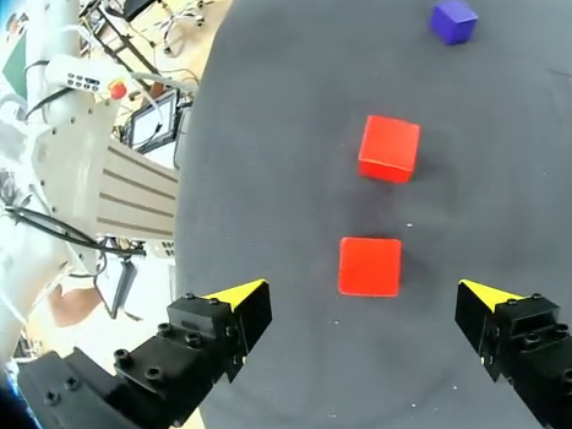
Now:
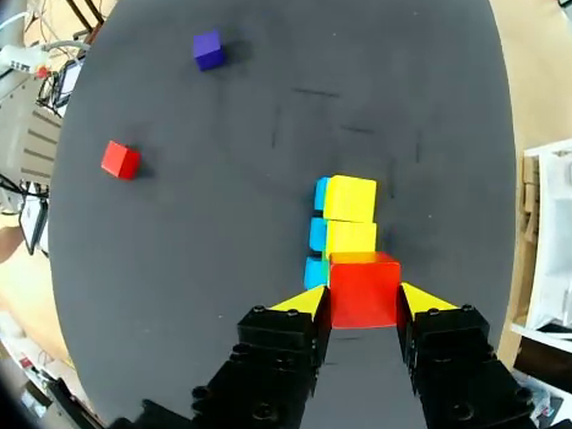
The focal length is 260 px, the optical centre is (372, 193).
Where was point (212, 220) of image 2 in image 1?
[539, 213]
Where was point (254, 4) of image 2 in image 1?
out of view
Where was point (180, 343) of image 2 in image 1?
[491, 399]
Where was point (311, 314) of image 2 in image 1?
on the gripper
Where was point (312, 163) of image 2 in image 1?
out of view
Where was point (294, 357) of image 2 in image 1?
on the gripper
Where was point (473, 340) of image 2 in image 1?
on the gripper
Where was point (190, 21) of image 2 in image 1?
out of view
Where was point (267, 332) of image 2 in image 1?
on the gripper
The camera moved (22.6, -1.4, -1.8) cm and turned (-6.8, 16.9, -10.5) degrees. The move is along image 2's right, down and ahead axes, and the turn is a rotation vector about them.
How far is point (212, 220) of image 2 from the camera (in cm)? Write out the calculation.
Same point in image 1: (539, 213)
Lens distortion: too large to triangulate
Depth ≈ 21.7 cm
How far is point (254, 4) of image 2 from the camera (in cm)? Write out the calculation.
Same point in image 1: out of view, so can't triangulate
Depth ≈ 24.0 cm
